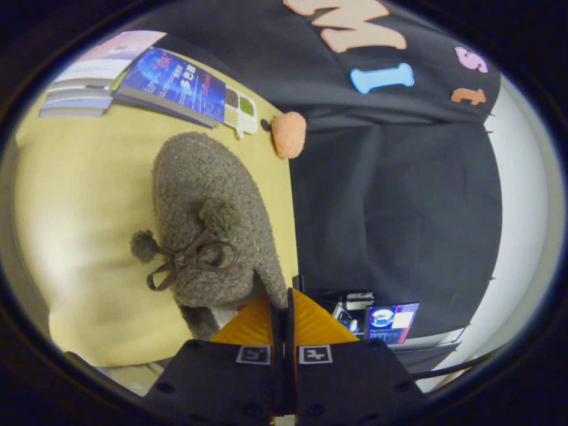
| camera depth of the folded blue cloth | Not in frame |
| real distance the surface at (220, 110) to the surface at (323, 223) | 0.91 m |
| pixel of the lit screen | (392, 322) |
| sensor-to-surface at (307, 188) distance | 1.13 m |
